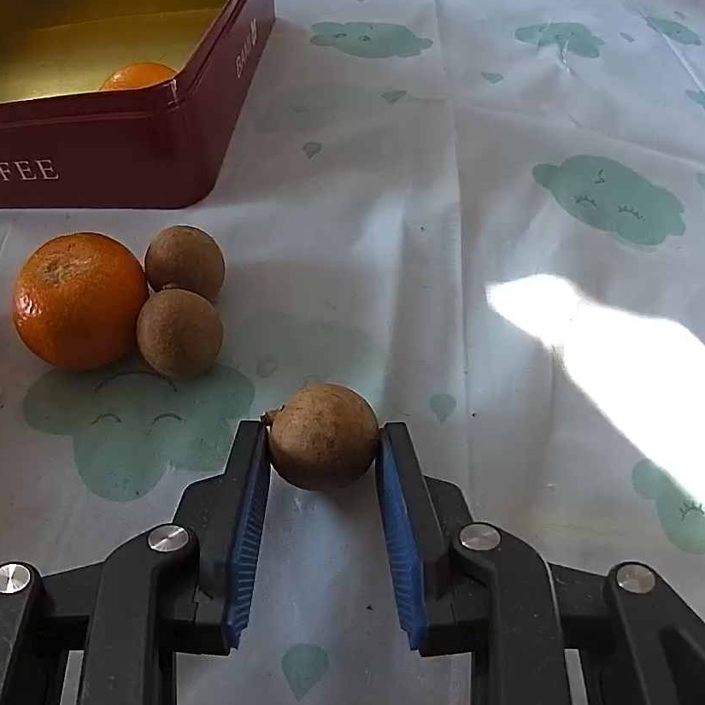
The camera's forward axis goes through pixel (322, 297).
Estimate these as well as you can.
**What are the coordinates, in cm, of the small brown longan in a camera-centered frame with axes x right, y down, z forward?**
0.0, 2.7, 10.8

